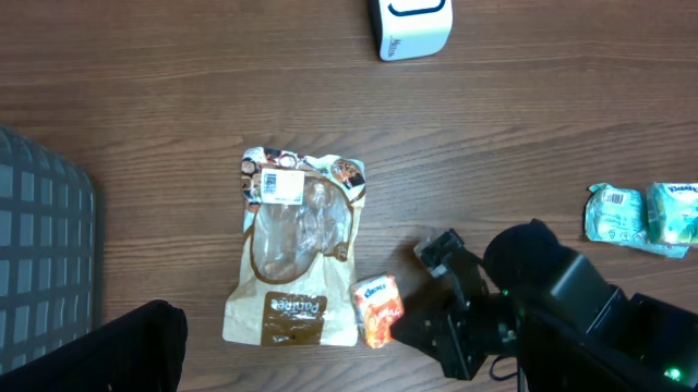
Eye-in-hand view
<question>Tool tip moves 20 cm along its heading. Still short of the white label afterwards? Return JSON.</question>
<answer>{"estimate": true}</answer>
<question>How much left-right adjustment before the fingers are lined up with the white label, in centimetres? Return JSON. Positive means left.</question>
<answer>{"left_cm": 8.0}</answer>
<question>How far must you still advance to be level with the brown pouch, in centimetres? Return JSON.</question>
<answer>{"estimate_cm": 27.4}</answer>
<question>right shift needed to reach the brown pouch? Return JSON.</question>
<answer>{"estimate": false}</answer>
